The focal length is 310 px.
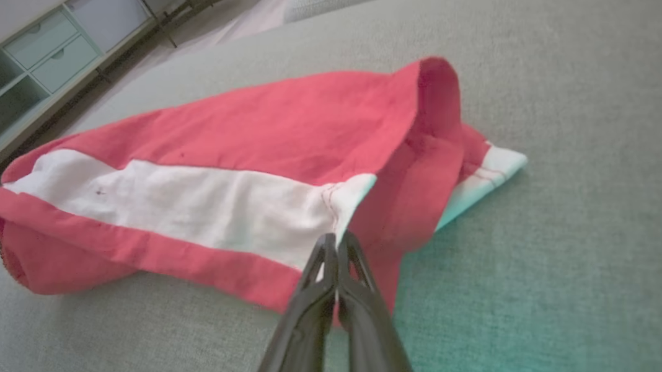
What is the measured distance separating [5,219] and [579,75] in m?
0.338

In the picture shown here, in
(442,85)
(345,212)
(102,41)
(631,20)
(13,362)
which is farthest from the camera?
(102,41)

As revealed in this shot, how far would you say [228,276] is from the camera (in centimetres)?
13.9

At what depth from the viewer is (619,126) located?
134 millimetres

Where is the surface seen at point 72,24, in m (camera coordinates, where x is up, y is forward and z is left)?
(0.967, 1.869, 1.543)

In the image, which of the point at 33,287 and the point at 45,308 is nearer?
the point at 33,287

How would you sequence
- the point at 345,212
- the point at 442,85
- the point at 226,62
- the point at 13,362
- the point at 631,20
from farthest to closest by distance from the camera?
the point at 226,62
the point at 13,362
the point at 631,20
the point at 442,85
the point at 345,212

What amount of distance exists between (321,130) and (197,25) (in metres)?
2.627

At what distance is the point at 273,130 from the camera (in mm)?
144

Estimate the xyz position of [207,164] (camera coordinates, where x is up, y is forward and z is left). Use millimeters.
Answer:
(10, 145, 58)

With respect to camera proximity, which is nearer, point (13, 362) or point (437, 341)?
point (437, 341)

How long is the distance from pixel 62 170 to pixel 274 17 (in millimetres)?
1874

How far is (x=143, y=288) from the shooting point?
18.6 centimetres

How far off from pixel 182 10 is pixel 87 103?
3.669 ft

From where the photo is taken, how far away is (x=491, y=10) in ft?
0.772

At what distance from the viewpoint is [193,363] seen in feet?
0.473

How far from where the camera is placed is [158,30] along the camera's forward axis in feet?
8.477

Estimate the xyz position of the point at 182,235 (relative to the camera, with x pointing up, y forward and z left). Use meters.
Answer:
(-0.025, 0.149, 0.073)

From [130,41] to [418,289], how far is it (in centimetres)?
270.8

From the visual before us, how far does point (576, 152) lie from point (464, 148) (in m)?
0.048

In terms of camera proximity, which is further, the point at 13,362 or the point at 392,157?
the point at 13,362

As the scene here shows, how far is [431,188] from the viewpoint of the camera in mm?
116

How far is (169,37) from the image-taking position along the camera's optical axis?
2.142 meters
